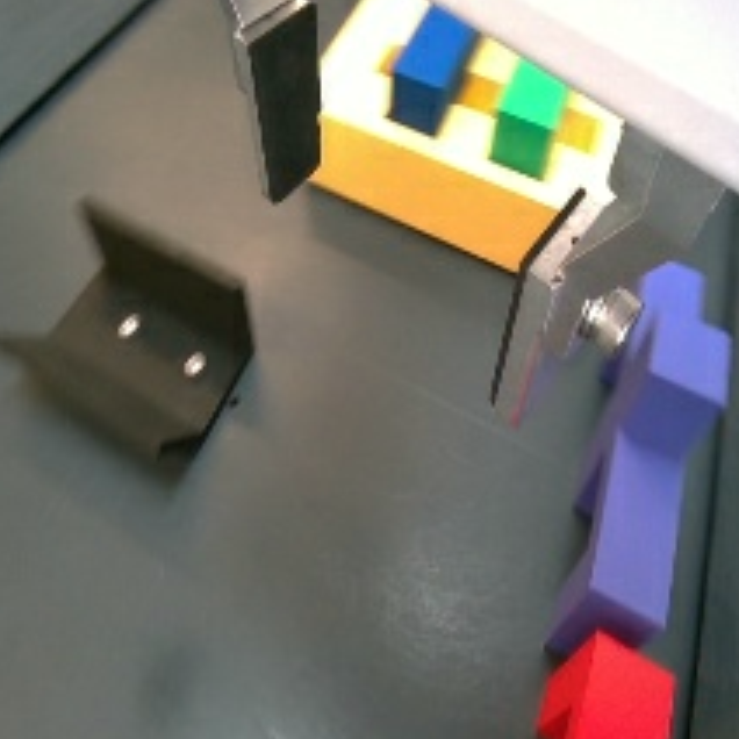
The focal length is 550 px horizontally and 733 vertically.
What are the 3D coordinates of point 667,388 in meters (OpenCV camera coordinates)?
(0.124, 0.006, 0.225)

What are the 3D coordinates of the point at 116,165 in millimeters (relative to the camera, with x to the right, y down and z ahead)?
(-197, -119, 421)

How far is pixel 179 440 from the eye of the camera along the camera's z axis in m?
0.290

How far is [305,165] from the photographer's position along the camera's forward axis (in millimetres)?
170

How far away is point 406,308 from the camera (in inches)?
14.39

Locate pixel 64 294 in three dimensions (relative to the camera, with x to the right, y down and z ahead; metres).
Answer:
(-0.206, -0.038, 0.363)

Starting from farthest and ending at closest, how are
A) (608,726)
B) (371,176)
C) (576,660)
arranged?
(371,176), (576,660), (608,726)

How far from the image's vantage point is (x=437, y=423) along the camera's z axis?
0.327 m

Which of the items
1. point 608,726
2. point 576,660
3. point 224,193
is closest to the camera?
point 608,726

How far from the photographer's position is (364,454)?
317mm

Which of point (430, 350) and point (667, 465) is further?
point (430, 350)

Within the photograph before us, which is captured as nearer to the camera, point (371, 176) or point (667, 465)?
point (667, 465)

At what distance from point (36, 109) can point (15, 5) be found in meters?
0.064

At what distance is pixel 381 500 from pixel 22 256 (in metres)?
0.285

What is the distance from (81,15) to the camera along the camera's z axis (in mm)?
475

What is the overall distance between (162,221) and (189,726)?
0.261 meters

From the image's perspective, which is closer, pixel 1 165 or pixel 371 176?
pixel 371 176

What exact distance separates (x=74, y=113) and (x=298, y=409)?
0.293m

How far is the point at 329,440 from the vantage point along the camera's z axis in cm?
32.0

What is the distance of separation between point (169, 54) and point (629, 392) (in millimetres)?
440

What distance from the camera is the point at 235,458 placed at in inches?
12.35

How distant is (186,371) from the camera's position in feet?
1.068

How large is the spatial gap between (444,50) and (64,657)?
0.343 m
